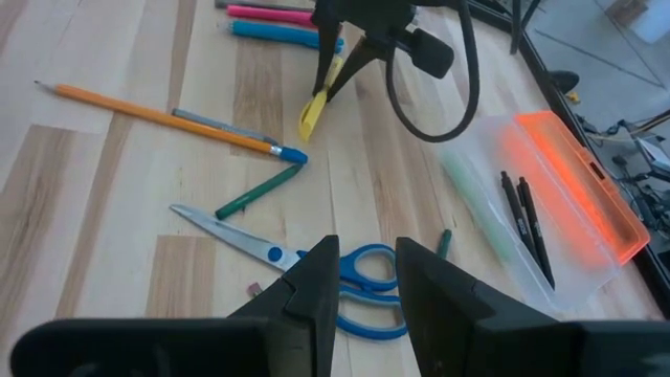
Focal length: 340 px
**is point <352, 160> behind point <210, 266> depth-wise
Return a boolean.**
True

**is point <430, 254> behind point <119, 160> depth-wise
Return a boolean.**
False

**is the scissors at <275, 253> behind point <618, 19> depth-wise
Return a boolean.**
False

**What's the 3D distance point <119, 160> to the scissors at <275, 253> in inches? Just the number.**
5.1

